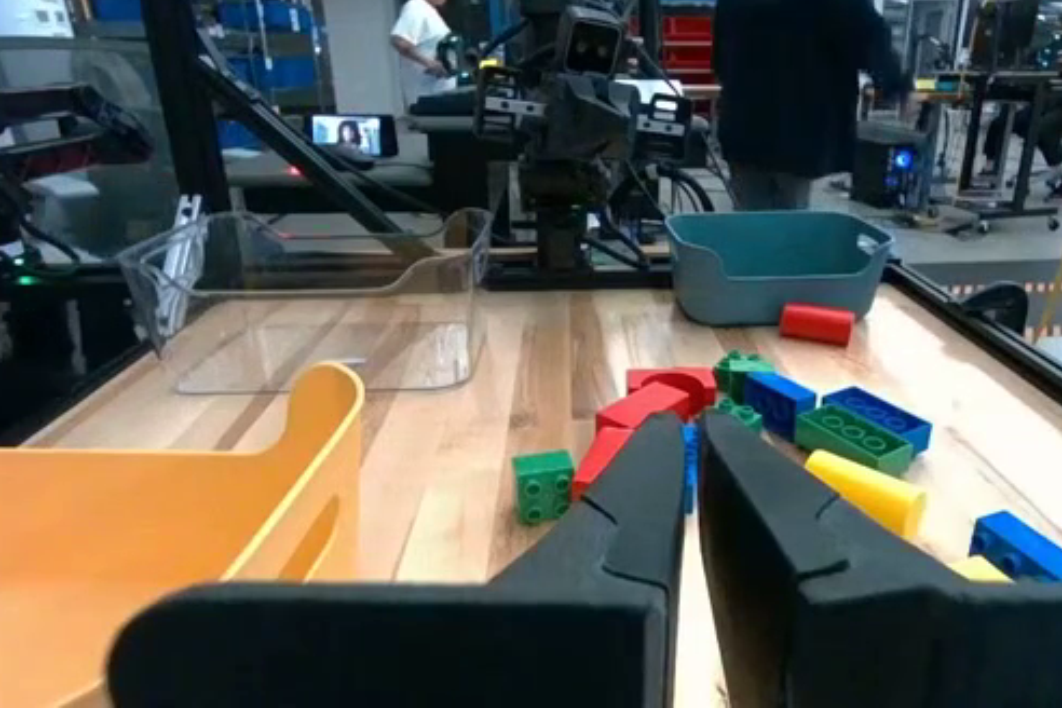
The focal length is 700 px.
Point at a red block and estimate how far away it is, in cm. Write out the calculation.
Location: (814, 322)
Opposite edges: (781, 316), (851, 329)
Span in pixels = √((851 - 781)² + (329 - 316)²) = 71 px
Actual span ≈ 6.1 cm
Distance from the camera = focal length · actual span / span in pixels = 700 · 6.1 / 71 = 60.1 cm
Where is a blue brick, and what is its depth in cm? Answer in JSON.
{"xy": [782, 398], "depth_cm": 46.5}
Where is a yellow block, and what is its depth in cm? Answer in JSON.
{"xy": [892, 501], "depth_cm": 36.3}
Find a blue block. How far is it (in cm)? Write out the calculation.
Location: (853, 398)
Opposite edges: (836, 392), (929, 442)
Span in pixels = √((929 - 836)² + (442 - 392)²) = 106 px
Actual span ≈ 6.8 cm
Distance from the camera = focal length · actual span / span in pixels = 700 · 6.8 / 106 = 44.9 cm
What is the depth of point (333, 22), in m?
4.280
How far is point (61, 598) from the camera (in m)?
0.315
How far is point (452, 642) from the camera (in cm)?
3.5
